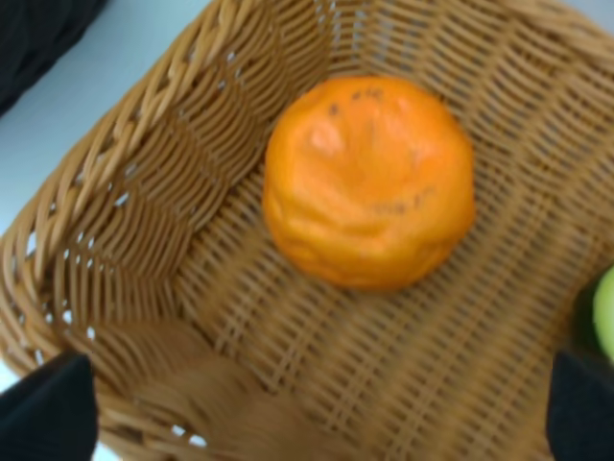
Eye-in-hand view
### camera to the orange located at x=369, y=182 distance pls
16.9 cm

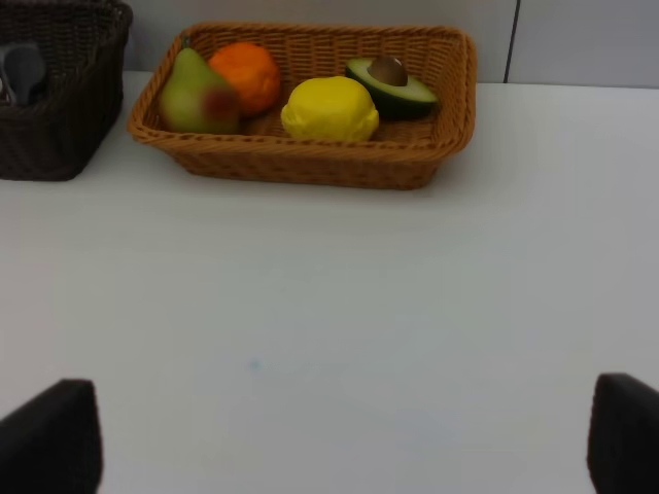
### camera to the lemon located at x=330, y=108 distance pls
53.1 cm

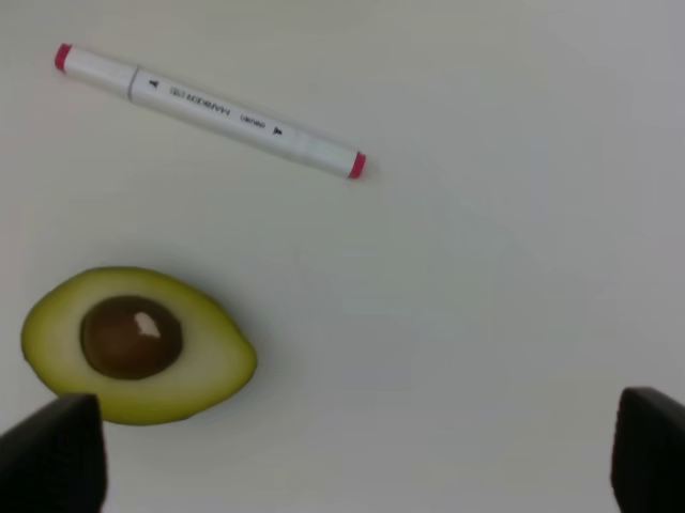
### camera to pixel x=463, y=149 distance pls
36.3 cm

